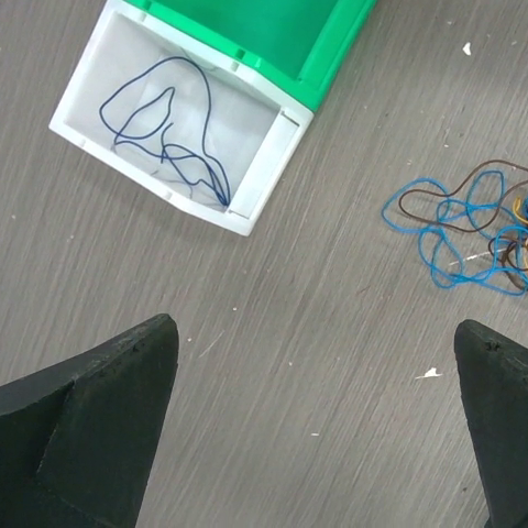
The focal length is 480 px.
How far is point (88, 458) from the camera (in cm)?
9.3
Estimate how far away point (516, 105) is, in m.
0.40
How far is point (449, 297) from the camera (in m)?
0.41
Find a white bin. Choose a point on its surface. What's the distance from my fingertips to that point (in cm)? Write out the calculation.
Where the fingertips would meet: at (313, 324), depth ~ 14.9 cm
White bin: at (172, 158), depth ~ 44.8 cm
Forward = object depth - fingertip depth = 44.8 - 14.9 = 29.9 cm
Right of the fingertips ~ -13.9 cm
Down from the fingertips ~ -12.0 cm
Distance = sqrt(forward**2 + right**2 + down**2) = sqrt(29.9**2 + (-13.9)**2 + (-12.0)**2) = 35.1 cm
